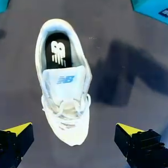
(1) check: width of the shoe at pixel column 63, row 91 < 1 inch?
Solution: no
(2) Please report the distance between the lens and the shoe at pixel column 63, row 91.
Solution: 185 millimeters
